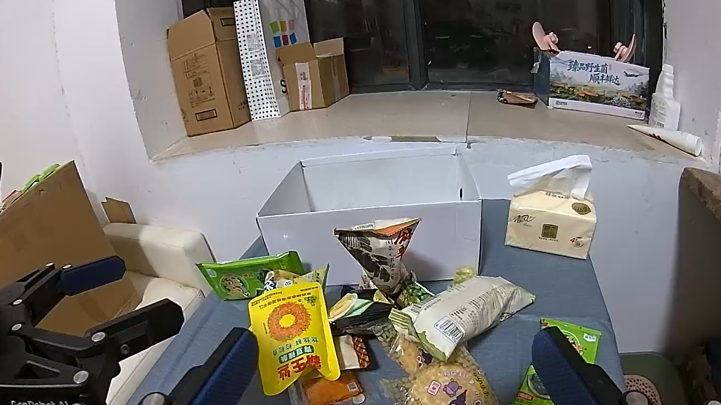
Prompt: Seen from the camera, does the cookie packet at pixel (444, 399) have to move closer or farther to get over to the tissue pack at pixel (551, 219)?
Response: farther

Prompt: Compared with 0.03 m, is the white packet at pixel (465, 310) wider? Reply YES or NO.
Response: YES

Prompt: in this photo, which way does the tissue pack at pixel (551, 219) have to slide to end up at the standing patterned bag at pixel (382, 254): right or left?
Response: left

